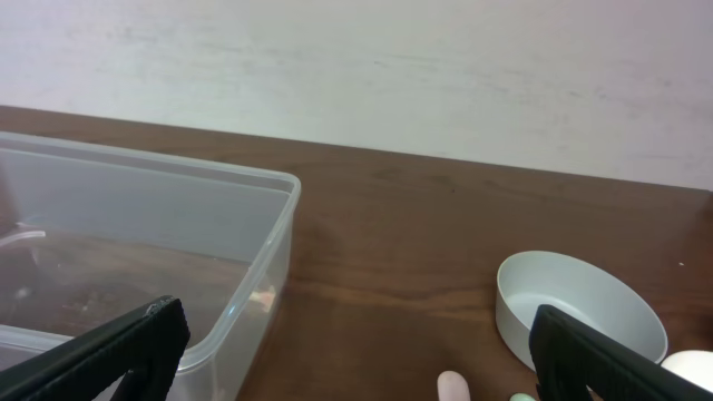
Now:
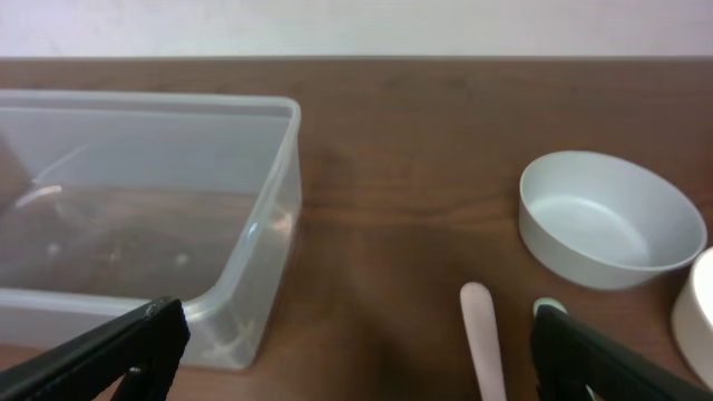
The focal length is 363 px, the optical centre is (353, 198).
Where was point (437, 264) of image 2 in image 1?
[416, 349]
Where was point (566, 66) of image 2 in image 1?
[538, 177]
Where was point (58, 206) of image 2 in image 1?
[35, 251]
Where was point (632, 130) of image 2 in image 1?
[597, 239]
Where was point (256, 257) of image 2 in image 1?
[243, 319]
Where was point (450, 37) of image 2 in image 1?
[437, 140]
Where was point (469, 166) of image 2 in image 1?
[450, 256]
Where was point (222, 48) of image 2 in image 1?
[229, 124]
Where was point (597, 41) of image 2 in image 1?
[564, 159]
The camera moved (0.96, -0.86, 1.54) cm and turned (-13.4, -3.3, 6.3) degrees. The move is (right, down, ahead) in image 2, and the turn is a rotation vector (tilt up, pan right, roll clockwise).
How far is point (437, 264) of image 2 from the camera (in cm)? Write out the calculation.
Same point in image 1: (416, 349)
Lens distortion: small
Without the rotation = (416, 349) rotated by (13.4, 3.3, -6.3) degrees = (444, 250)
Shift in y = 250 - 264 = -14 px
Pixels from centre = 250 - 198 = 52 px
Depth = (focal length · move down - pixels from centre · move ahead) / shift = (363 · (-0.86) - 52 · 1.54) / (-14) = (-312.18 - 80.08) / (-14) = -392.26 / (-14) = 28.0 cm
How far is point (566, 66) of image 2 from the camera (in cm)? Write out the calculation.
Same point in image 1: (538, 177)
Lens distortion: small
Without the rotation = (538, 177) rotated by (13.4, 3.3, -6.3) degrees = (567, 63)
Shift in y = 63 - 66 = -3 px, too small to triangulate
Estimated depth ≈ 51.3 cm
